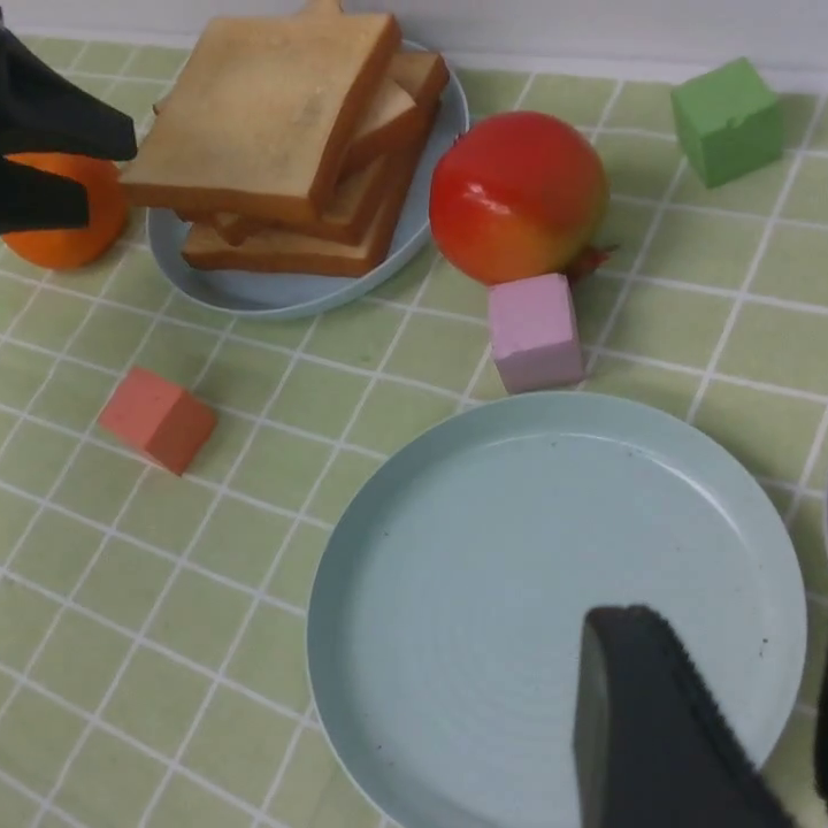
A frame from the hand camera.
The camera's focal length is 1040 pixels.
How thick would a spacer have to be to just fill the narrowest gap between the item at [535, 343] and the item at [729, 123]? 8.3 cm
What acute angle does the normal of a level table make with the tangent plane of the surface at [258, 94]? 89°
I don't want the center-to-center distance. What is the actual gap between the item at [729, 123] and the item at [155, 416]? 24.8 cm
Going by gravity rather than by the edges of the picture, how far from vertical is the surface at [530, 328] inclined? 85°
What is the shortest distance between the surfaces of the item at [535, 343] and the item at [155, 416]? 14.6 cm
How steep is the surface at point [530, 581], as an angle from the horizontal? 1°
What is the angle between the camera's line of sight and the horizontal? 55°
